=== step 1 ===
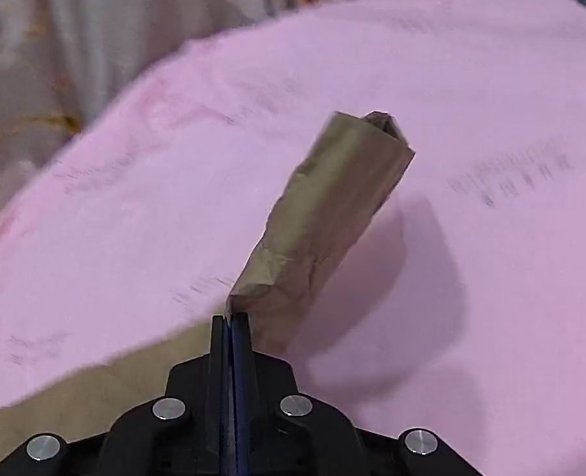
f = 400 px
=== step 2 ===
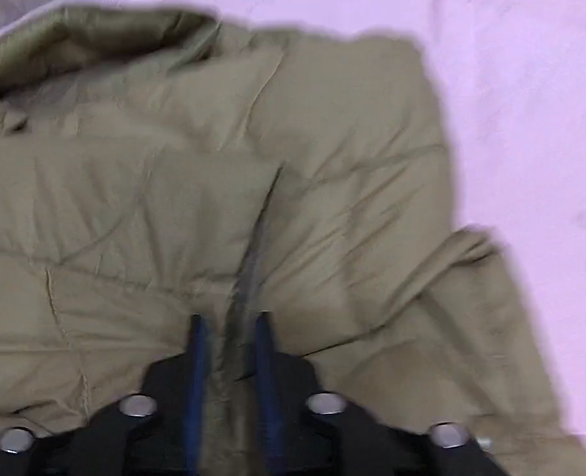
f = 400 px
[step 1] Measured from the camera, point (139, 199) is 38.0 centimeters away.
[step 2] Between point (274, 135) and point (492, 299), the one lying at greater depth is point (274, 135).
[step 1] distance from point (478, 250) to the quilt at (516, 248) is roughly 2.3 centimeters
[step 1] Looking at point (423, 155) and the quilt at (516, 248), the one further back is point (423, 155).
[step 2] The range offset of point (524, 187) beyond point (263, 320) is 7.1 centimeters.
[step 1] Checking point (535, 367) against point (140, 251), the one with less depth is point (535, 367).
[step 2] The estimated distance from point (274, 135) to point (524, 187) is 13.3 centimeters.
